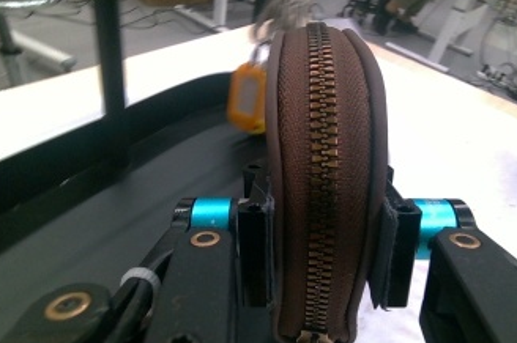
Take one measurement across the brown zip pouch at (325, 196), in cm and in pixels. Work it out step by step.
True span ≈ 2.7 cm
Edge pixels: (274, 198), (383, 194)
Span in pixels = √((383 − 274)² + (198 − 194)²) = 109 px
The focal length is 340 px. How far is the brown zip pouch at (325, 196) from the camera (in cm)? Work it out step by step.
Depth = focal length × true span / span in pixels = 340 × 2.7 / 109 = 8.4 cm
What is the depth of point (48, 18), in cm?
175.8
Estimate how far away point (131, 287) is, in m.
0.068
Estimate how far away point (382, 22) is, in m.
2.932
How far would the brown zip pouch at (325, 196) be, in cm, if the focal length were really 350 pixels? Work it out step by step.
Depth = focal length × true span / span in pixels = 350 × 2.7 / 109 = 8.7 cm
